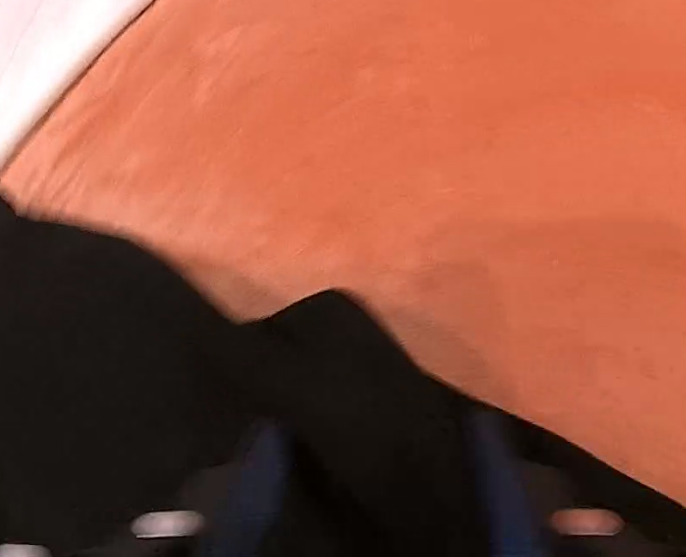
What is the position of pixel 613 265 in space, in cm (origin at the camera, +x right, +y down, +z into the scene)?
(9.1, -0.5, 16.3)

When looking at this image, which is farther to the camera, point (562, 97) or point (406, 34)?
point (406, 34)

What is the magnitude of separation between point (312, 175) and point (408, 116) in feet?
0.177

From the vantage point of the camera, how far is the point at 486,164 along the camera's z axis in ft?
0.685

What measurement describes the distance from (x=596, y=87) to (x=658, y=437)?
0.504 ft

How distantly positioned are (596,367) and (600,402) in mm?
12

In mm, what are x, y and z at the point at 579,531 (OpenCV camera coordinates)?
(37, 40, 71)

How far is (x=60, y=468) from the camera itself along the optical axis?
0.190 metres

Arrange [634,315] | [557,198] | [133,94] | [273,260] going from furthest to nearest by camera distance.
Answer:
[133,94], [273,260], [557,198], [634,315]

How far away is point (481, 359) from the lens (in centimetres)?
16.7

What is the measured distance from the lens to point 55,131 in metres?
0.444

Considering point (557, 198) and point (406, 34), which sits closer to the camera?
point (557, 198)

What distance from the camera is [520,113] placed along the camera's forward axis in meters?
0.216

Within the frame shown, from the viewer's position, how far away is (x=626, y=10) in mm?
224

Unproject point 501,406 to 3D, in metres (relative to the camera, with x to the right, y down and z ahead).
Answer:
(0.049, 0.040, 0.157)

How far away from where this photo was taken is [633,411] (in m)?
0.137

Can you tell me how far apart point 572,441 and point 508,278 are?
0.203 feet

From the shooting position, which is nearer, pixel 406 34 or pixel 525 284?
pixel 525 284

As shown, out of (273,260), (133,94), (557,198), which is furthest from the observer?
(133,94)

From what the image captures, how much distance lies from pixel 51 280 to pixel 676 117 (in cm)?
31.8

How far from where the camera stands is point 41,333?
0.790ft

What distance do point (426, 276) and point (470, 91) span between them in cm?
10.1

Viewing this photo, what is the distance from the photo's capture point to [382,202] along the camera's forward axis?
22.1 centimetres
